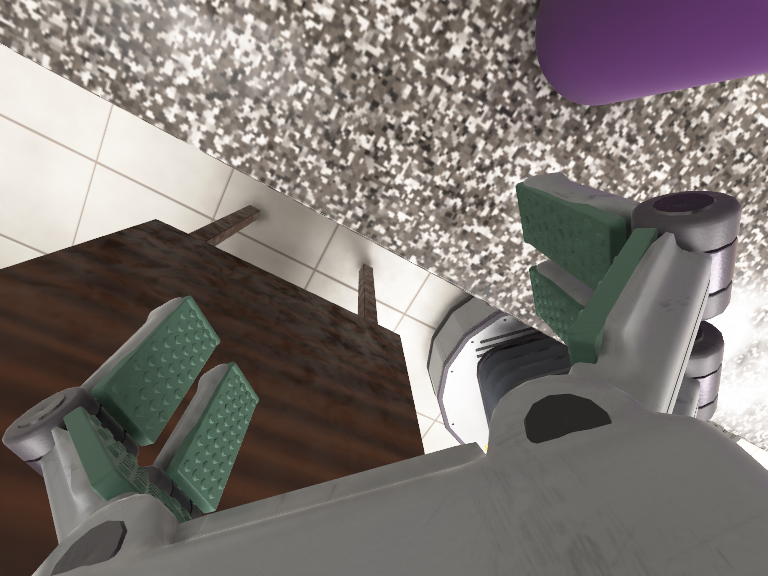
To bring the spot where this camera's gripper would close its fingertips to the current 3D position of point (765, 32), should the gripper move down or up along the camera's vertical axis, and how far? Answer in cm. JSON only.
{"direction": "up", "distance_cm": 8.7}

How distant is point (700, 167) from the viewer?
262mm

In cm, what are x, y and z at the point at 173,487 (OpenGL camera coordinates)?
(-5.7, -5.4, -9.8)

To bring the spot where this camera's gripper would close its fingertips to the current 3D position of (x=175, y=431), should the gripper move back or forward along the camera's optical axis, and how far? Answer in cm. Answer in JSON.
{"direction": "back", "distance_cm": 1.9}

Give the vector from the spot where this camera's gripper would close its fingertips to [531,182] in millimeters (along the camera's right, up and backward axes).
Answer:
(48, 37, 23)

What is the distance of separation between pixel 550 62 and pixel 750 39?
0.112 meters

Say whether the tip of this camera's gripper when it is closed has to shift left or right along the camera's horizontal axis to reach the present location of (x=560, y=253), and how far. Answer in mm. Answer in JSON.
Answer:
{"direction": "right", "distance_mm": 52}

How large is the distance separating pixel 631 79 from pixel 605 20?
31 mm

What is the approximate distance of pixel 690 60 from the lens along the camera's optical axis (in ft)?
0.469

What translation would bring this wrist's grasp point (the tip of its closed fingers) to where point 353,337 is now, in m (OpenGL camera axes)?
(-0.046, -0.077, -0.471)

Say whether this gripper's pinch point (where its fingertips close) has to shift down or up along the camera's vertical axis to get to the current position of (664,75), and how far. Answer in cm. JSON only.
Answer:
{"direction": "up", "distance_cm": 10.1}

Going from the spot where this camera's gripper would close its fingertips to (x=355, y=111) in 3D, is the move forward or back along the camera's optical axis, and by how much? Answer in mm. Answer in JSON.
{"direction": "forward", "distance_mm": 107}

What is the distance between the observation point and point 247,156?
0.794ft

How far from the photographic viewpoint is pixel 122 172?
1068 mm

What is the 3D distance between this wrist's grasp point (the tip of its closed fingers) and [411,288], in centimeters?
112.6

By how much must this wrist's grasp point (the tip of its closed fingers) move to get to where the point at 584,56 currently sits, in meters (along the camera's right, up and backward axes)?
(0.109, 0.126, -0.058)

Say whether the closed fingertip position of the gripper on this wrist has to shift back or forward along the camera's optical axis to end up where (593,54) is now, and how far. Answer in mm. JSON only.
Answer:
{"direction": "forward", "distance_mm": 52}

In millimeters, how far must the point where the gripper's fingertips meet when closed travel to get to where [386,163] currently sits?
151

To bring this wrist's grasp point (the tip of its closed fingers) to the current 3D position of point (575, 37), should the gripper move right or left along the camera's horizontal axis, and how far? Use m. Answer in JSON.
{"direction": "right", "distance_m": 0.103}
